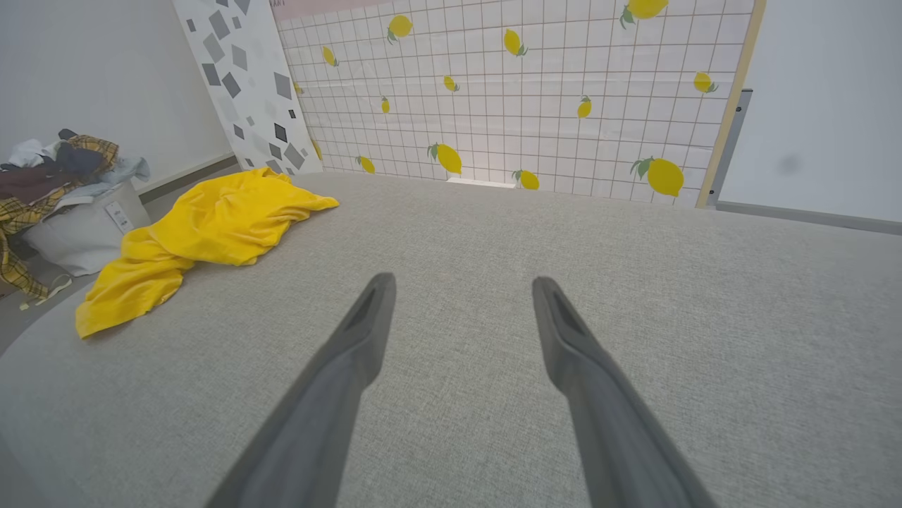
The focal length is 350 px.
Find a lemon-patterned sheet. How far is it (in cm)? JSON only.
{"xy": [537, 94], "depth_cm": 85.5}
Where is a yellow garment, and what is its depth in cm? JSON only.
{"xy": [230, 217], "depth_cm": 38.7}
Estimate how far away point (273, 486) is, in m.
0.05
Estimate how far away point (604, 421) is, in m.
0.07
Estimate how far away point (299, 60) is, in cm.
109.6
